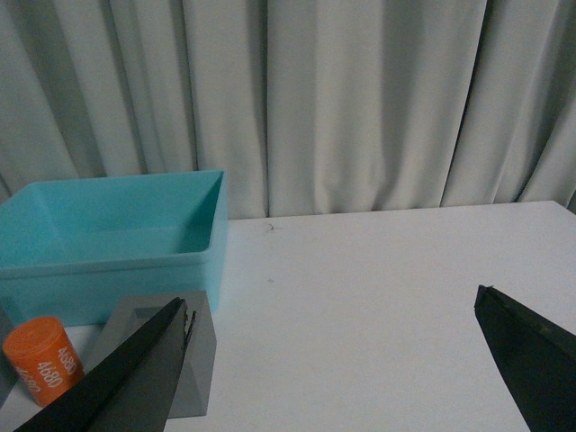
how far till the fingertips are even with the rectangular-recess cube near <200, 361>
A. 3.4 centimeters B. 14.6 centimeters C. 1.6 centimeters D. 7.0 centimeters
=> B
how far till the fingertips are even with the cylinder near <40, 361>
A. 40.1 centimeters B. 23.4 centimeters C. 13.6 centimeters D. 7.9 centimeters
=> C
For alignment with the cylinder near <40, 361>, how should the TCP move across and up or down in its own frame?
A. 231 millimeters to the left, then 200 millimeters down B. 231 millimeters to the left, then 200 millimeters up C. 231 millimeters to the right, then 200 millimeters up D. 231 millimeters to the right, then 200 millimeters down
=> A
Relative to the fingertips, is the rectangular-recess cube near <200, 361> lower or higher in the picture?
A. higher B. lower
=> B
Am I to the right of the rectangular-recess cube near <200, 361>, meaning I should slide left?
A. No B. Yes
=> B
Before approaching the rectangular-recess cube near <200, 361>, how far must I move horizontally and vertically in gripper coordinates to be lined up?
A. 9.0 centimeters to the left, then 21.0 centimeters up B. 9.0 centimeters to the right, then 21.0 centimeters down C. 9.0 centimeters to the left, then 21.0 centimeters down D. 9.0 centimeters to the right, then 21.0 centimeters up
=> C
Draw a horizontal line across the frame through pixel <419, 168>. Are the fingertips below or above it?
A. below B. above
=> A
